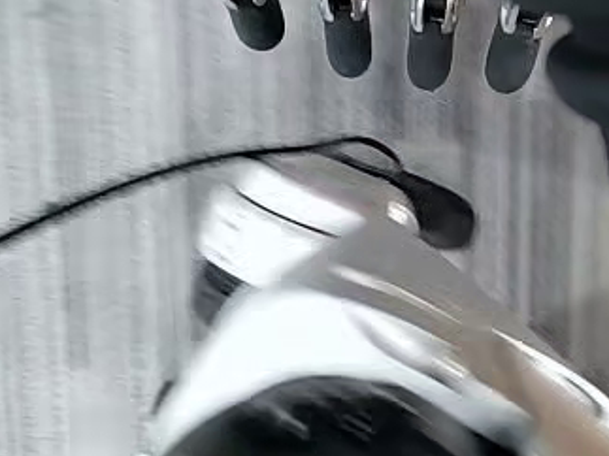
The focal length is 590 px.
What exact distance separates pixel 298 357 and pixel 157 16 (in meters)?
0.537

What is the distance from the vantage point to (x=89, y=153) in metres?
0.634

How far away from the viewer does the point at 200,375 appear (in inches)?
7.21

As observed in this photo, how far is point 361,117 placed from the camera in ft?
2.016

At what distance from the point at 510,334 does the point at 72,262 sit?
56.5 cm

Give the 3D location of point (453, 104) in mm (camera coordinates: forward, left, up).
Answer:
(608, -158, 132)

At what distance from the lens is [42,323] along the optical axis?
657mm

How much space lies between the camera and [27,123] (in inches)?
24.94

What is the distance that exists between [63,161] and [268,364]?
537 millimetres

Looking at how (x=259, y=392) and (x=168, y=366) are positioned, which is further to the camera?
(x=168, y=366)

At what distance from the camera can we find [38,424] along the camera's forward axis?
2.199ft

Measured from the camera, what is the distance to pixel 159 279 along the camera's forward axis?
0.645m

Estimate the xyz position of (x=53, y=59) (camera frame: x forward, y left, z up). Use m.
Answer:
(0.624, 0.243, 0.168)

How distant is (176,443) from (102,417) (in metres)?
0.562

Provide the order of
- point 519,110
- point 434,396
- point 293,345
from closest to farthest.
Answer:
point 434,396, point 293,345, point 519,110

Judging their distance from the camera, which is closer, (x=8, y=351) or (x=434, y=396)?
(x=434, y=396)

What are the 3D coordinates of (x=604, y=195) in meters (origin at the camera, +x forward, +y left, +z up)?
(0.609, -0.328, 0.037)

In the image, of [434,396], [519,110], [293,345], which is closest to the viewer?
[434,396]

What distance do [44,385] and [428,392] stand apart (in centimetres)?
61.7

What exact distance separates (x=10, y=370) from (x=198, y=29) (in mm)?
403

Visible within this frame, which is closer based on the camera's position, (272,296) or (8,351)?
(272,296)

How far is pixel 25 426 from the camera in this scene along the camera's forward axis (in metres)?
0.671

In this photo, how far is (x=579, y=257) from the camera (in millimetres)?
618
